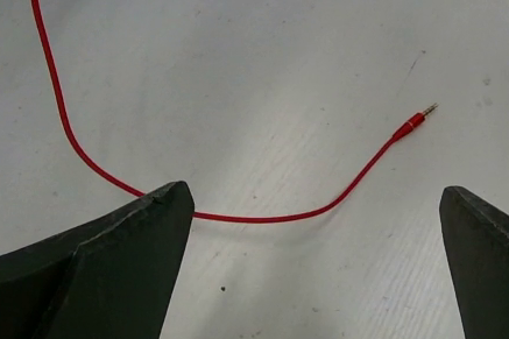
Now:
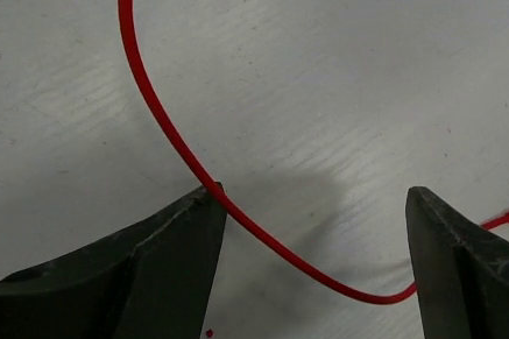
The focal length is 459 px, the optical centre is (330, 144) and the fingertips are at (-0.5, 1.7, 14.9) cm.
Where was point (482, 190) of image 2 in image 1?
[367, 133]
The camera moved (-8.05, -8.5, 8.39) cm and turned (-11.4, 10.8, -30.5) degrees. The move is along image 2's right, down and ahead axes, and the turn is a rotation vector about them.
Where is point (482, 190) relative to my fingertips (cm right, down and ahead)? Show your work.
In image 1: (367, 133)
Lens distortion: small
Corrected for the turn = (367, 133) rotated by (11.4, -10.8, 30.5) degrees = (309, 42)
Disparity in x = 309 - 482 = -173 px
Pixels from centre = 309 - 330 = -21 px
Depth = (focal length * move right - pixels from centre * move ahead) / disparity = (459 * (-8.05) - (-21) * 8.39) / (-173) = (-3694.95 - (-176.19)) / (-173) = -3518.76 / (-173) = 20.3 cm
Right of the camera = (x - centre x) * depth / focal length = (482 - 330) * 20.3 / 459 = 6.7 cm
Down from the camera = (y - centre y) * depth / focal length = (190 - 144) * 20.3 / 459 = 2.0 cm
From the fingertips = (right, down, depth) - fingertips = (6.7, 2.0, 20.3) - (-0.5, 1.7, 14.9) = (7.2, 0.3, 5.4) cm
Would closing now pinch that exact spot? no
